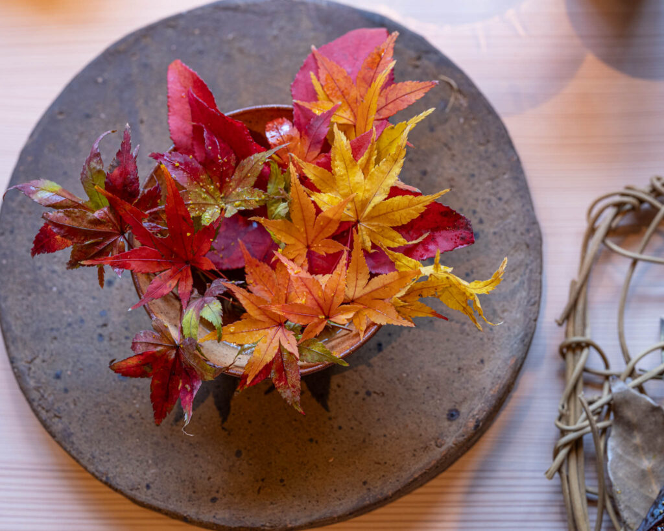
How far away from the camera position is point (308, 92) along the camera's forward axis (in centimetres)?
44

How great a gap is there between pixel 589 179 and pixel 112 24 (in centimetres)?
59

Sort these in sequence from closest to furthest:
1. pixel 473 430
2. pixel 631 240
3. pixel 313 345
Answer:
pixel 313 345, pixel 473 430, pixel 631 240

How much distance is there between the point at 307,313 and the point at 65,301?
31 cm

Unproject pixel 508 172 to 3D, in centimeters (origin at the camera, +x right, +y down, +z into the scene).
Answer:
(18, -10, 56)

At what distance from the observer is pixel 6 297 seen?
535mm

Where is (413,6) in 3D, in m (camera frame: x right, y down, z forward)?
(0.10, -0.31, 0.66)

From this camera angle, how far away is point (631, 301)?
59cm

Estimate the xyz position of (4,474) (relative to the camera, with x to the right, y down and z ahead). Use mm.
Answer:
(-327, 208, 546)

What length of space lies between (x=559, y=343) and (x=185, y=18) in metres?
0.54

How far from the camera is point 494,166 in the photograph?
57cm

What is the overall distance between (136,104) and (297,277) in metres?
0.35

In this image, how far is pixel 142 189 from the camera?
0.40 meters

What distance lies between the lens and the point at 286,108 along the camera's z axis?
0.45 meters

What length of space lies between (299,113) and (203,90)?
8 cm

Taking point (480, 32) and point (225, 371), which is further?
point (480, 32)

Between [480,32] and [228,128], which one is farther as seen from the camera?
[480,32]

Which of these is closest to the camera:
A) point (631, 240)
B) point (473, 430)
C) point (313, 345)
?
point (313, 345)

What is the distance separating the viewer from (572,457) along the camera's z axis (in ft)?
1.74

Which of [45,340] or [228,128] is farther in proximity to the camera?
[45,340]

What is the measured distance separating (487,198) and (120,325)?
1.27 ft

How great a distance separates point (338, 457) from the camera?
0.50m

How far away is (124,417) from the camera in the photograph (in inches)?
20.1
